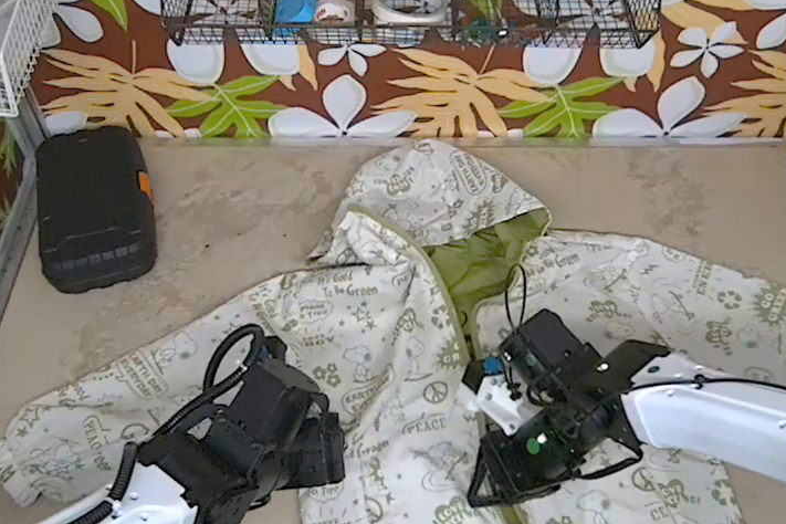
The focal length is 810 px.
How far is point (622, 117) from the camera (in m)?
1.25
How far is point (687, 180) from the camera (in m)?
1.19
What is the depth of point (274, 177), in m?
1.20
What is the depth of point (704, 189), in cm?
118.8
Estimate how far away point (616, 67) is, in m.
1.17
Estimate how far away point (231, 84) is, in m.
1.19
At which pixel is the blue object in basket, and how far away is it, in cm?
(296, 4), 95.2 cm
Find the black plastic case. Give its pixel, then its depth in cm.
(93, 186), 110.6 cm
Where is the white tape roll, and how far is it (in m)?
(395, 2), 1.007 m
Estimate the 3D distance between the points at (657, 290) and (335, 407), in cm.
44.6
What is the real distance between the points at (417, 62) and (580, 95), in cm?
25.3
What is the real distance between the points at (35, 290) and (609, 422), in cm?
74.5
